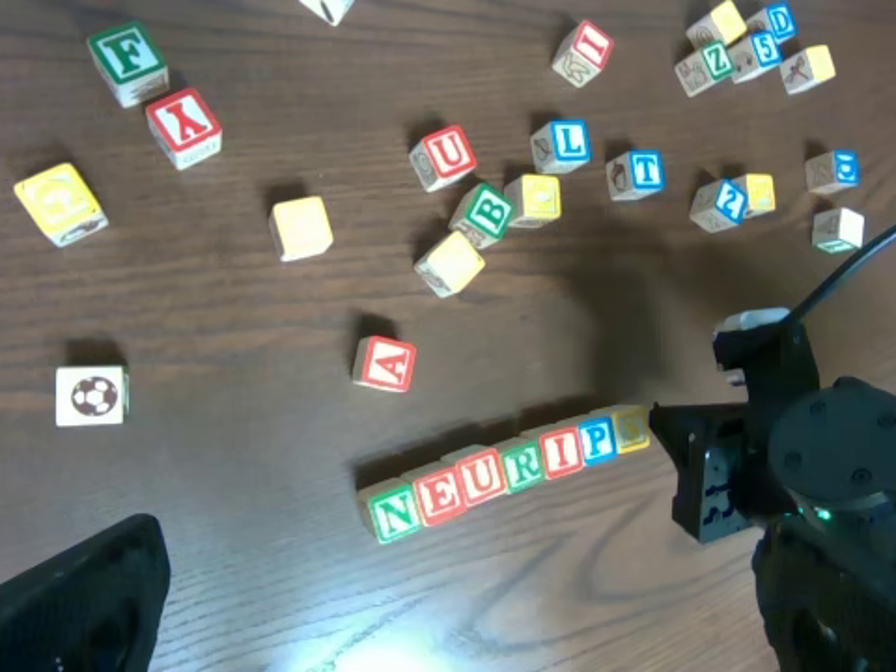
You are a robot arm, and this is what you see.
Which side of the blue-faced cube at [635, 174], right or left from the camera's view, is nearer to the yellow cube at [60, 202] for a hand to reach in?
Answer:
left
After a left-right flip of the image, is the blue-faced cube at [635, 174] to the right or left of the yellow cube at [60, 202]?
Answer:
left
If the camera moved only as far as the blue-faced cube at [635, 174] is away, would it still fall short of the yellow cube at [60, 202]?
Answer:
no
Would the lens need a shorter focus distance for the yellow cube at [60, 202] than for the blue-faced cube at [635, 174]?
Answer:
yes
